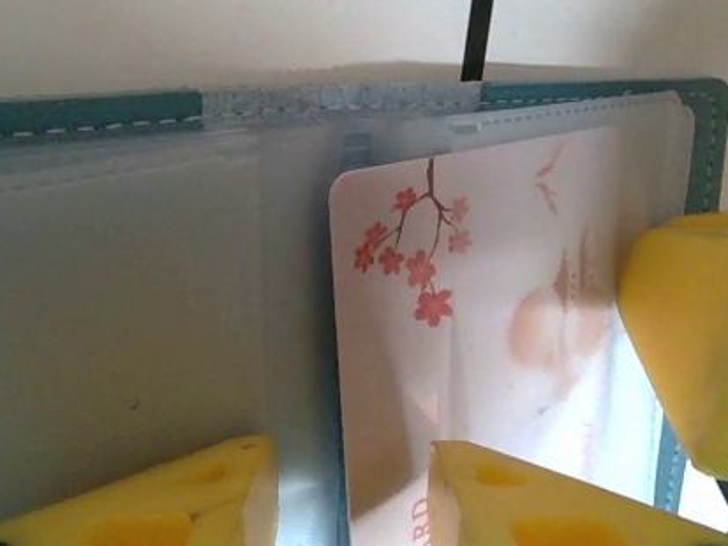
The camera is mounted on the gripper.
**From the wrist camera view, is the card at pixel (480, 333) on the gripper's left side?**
No.

